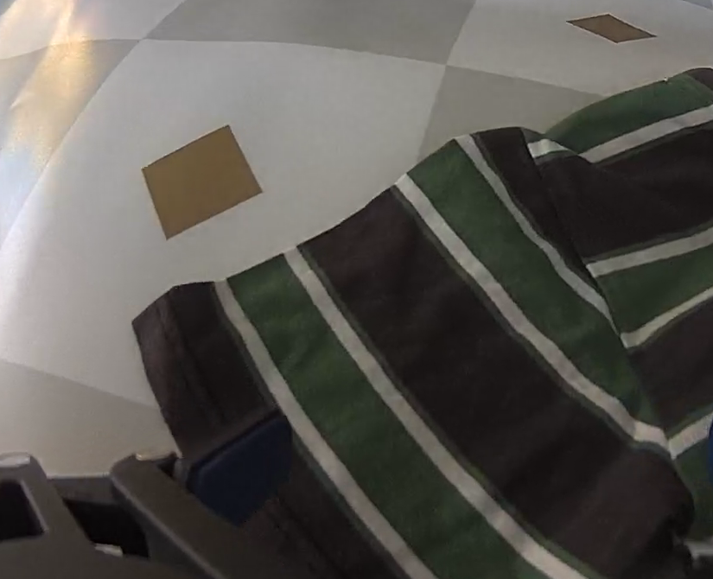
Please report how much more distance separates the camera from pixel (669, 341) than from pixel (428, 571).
26mm
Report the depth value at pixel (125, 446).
199mm
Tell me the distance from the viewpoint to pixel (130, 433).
201mm
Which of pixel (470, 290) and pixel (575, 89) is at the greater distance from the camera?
Pixel (575, 89)
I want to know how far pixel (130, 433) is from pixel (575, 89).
245mm
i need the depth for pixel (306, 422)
202mm
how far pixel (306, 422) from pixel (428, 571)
60mm
